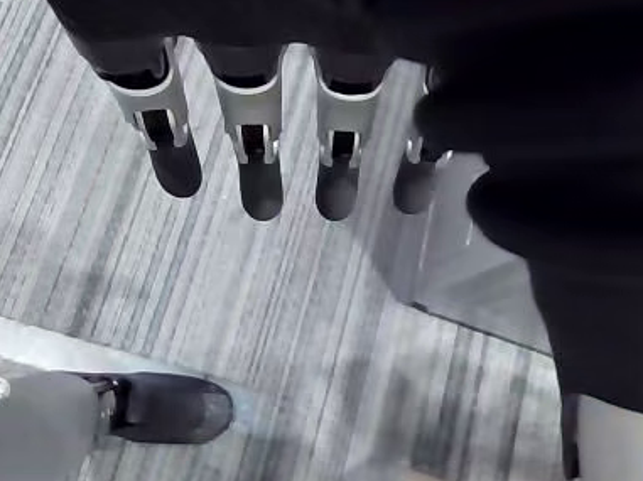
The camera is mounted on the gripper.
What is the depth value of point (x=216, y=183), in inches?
23.4
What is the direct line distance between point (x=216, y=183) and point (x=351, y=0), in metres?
0.542
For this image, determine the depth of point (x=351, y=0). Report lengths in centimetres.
6.6
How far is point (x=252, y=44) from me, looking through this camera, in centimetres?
8.6
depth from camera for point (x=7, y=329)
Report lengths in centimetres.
51.8
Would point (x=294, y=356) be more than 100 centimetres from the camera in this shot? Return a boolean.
false
